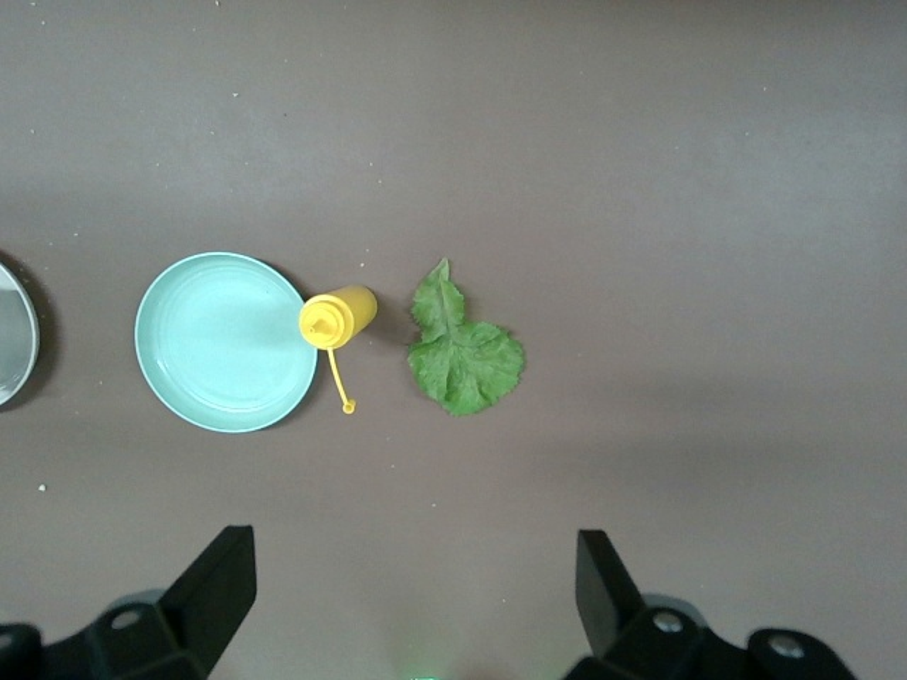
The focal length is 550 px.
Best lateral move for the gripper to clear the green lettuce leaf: left.
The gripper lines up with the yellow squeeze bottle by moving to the left.
